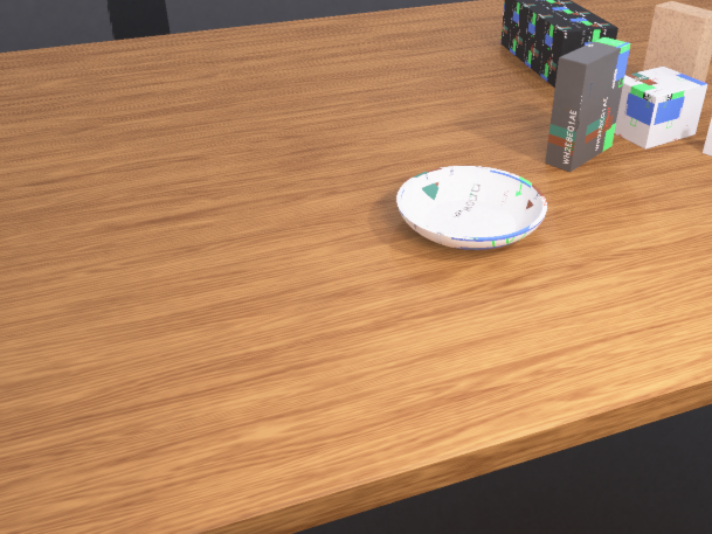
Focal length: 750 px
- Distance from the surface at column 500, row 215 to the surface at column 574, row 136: 133 mm
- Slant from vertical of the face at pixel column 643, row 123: 0 degrees
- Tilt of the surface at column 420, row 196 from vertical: 47 degrees
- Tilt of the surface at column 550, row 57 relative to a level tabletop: 90 degrees
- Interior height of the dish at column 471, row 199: 25 mm
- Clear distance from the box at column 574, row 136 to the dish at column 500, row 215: 89 mm
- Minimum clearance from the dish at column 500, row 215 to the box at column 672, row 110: 200 mm
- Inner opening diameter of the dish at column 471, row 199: 131 mm
